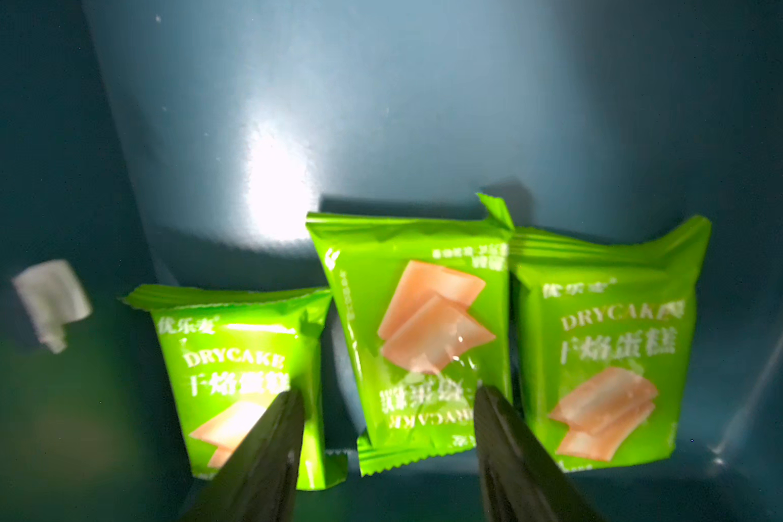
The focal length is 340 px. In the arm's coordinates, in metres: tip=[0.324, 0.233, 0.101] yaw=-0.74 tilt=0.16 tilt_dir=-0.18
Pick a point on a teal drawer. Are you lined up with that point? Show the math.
Teal drawer: pixel (395, 48)
Where the gripper would land: (395, 414)
Gap right in the picture ≈ 0.002 m
Gap up in the picture ≈ 0.087 m
Picture right, in the arm's axes = (cos(yaw), sin(yaw)) = (cos(-0.74), sin(-0.74)) = (0.738, -0.674)
Picture up, in the arm's axes = (-sin(yaw), cos(yaw)) = (0.674, 0.738)
Move = gap right · picture right + gap up · picture up = 0.002 · (0.738, -0.674) + 0.087 · (0.674, 0.738) = (0.060, 0.063) m
Target = tip + move = (0.324, 0.233) + (0.060, 0.063) = (0.384, 0.296) m
Distance to move = √(0.060² + 0.063²) = 0.087 m
Lined up (within 0.02 m)? 0.087 ≥ 0.02, so no
